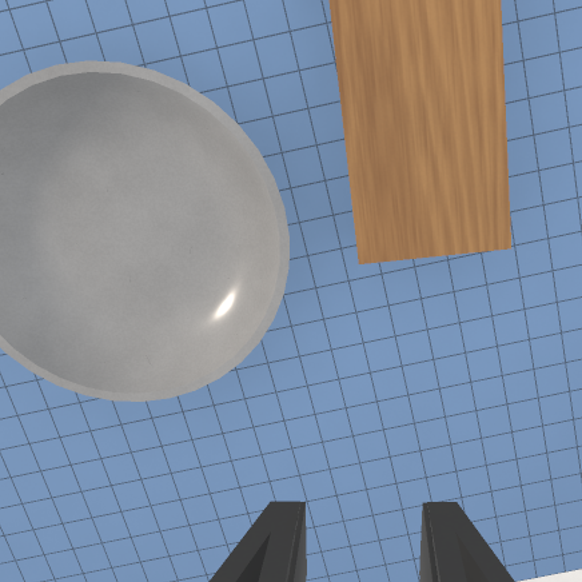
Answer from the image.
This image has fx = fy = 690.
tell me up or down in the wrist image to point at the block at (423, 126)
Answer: Up.
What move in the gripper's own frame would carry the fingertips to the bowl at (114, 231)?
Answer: Left by 3.2 inches, then up by 0.9 inches, then forward by 5.2 inches.
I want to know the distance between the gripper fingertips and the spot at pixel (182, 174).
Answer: 5.9 inches.
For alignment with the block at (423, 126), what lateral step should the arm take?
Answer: Right by 0.7 inches.
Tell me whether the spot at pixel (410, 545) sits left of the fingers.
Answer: No.
